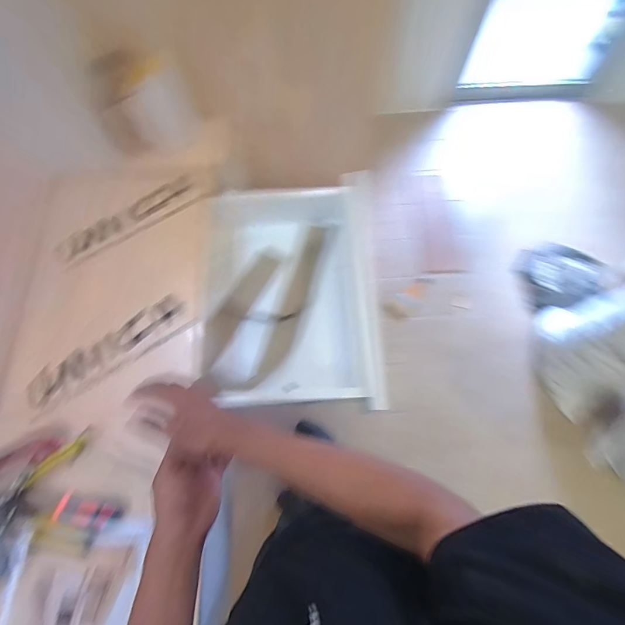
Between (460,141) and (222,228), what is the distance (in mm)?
1933

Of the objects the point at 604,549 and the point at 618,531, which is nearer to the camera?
the point at 604,549

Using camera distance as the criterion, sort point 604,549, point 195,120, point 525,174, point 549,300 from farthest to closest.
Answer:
point 525,174 → point 549,300 → point 195,120 → point 604,549

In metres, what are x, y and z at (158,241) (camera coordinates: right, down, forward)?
(-0.340, -0.156, 0.758)

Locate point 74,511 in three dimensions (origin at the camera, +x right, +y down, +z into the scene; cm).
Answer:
(-38.4, 32.1, 55.1)

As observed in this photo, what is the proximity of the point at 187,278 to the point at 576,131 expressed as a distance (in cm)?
225.0

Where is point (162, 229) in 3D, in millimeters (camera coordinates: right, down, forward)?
(-335, -185, 764)

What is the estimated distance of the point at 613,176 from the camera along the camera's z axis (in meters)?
2.02

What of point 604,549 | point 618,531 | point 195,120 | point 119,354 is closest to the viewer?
point 604,549

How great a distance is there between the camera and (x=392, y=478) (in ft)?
1.12

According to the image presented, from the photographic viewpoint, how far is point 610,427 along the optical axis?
1257mm

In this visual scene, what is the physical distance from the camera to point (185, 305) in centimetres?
70.4

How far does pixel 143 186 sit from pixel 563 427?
1646 mm

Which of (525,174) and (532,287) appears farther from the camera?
(525,174)

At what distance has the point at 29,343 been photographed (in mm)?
663

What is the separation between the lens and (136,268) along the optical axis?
0.74 m

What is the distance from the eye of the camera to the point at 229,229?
840mm

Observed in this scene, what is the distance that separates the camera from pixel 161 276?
2.402 feet

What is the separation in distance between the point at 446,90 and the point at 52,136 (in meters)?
1.88

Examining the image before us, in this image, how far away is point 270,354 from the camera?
0.83 meters

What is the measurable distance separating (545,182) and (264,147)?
2.01 m

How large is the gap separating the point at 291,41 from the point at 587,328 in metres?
1.29

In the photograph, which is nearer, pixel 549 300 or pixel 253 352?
pixel 253 352
